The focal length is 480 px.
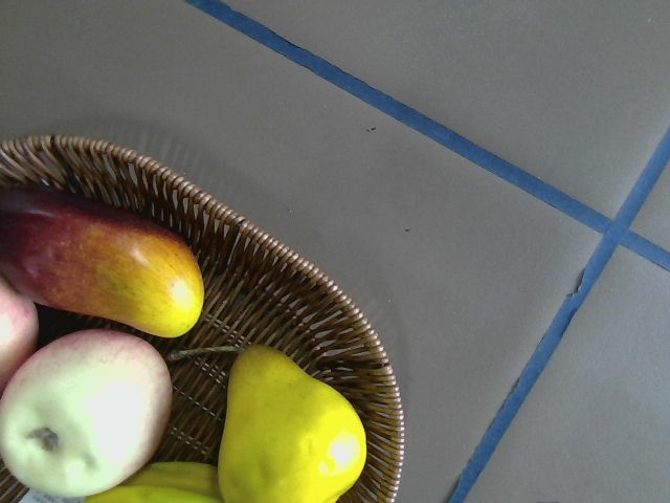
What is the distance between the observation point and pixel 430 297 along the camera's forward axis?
0.30 m

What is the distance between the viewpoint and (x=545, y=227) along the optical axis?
0.961ft

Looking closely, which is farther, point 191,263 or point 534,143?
point 534,143

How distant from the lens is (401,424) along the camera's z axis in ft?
0.84

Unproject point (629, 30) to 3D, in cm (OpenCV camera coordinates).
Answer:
(17.4, -13.0, 28.6)

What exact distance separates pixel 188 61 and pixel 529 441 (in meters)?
0.31

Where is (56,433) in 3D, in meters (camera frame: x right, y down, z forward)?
(-0.131, 0.086, 0.226)

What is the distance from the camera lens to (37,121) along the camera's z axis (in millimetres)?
298

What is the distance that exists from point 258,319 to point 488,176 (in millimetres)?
164

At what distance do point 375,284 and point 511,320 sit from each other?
0.282ft

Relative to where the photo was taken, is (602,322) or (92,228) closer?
(92,228)

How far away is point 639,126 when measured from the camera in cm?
28.8

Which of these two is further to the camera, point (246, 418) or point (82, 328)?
point (82, 328)

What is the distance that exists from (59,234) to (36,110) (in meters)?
0.11

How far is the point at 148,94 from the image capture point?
0.969ft

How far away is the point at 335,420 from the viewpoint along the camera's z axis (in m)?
0.24

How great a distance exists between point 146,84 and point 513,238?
0.24 m

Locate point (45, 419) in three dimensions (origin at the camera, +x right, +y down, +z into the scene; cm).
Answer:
(-13.6, 7.9, 22.5)

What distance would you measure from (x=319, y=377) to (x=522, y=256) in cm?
14.3

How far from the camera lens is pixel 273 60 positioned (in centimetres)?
29.3

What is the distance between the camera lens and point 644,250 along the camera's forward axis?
292mm
